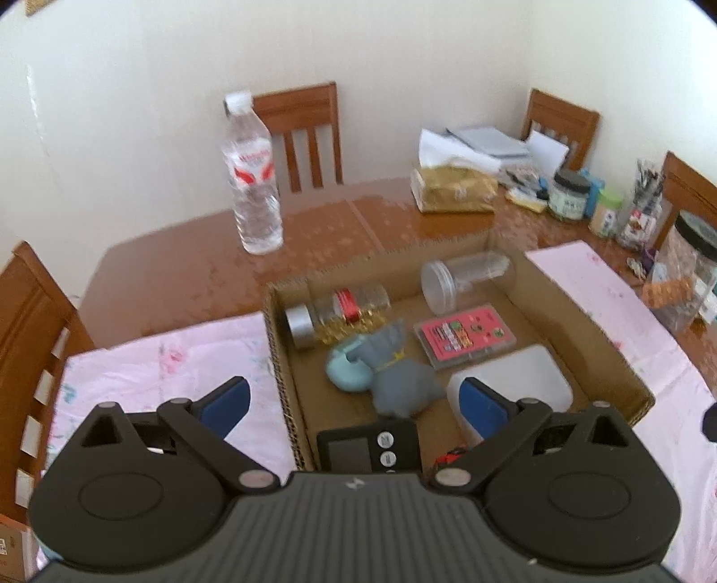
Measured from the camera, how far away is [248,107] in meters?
0.337

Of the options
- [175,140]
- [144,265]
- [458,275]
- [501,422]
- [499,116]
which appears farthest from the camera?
[499,116]

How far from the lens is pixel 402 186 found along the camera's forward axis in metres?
0.588

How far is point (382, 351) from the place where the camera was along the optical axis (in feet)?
0.750

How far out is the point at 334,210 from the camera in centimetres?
53.1

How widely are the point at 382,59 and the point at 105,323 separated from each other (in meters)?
1.183

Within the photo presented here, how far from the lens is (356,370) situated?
10.24 inches

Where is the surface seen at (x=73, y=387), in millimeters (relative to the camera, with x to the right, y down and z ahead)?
(-334, 103, 282)

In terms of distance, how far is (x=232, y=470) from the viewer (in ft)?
0.202

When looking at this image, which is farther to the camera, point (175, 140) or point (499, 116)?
point (499, 116)

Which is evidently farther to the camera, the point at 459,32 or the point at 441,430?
the point at 459,32

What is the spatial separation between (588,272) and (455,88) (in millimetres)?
1106

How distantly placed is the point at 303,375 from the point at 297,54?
1.091 meters

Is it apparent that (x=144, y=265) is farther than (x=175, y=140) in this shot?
No

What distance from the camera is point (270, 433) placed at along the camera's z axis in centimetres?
25.6

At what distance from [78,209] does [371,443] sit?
4.501 ft

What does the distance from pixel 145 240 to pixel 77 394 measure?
33.1 cm

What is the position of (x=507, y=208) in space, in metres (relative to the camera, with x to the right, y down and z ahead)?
(0.267, -0.161, 0.523)

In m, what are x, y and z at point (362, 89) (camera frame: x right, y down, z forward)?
(0.031, -0.770, 1.039)

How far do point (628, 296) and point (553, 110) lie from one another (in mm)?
1147

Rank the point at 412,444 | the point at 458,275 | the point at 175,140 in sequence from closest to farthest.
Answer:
the point at 412,444 → the point at 458,275 → the point at 175,140

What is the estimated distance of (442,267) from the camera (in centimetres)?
30.6

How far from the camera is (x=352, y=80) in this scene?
1007 millimetres
